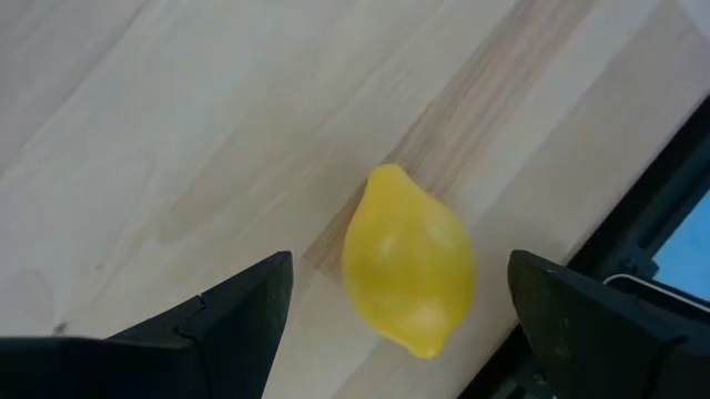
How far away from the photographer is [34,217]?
0.12 metres

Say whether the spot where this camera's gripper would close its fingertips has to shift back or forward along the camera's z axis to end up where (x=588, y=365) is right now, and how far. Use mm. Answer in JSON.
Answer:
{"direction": "back", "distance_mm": 39}

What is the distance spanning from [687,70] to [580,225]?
0.264 ft

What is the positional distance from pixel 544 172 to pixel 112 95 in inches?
6.38

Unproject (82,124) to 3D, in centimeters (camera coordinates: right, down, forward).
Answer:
(-9.1, -2.6, 11.7)

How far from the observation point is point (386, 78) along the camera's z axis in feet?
0.43

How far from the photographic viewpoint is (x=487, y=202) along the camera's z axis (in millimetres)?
144

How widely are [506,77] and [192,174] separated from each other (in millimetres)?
123

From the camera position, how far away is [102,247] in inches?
4.84

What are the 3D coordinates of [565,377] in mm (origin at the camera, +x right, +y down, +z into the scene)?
(45, 38, 78)

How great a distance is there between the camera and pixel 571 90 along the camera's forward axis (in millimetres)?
144

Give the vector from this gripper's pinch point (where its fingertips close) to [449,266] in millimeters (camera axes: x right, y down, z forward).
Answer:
(18, 1, 2)

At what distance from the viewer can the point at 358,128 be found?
5.20 inches

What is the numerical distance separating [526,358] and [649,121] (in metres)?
0.11

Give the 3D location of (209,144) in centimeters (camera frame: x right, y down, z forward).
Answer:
(-5.2, -2.0, 12.5)

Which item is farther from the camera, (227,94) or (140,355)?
(227,94)

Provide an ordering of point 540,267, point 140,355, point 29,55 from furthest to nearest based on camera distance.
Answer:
point 29,55
point 540,267
point 140,355

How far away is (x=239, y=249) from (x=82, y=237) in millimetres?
52

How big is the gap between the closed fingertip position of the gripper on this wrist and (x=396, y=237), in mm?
9

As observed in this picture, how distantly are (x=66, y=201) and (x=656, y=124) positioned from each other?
0.760ft

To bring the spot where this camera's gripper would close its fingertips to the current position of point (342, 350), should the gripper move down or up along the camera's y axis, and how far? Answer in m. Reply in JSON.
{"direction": "down", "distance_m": 0.039}

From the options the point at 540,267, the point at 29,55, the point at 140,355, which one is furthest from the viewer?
the point at 29,55

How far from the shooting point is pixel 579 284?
7.8 cm

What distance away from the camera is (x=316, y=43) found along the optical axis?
12.6cm

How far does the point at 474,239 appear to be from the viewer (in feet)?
0.48

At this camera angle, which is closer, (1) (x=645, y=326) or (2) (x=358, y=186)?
(1) (x=645, y=326)
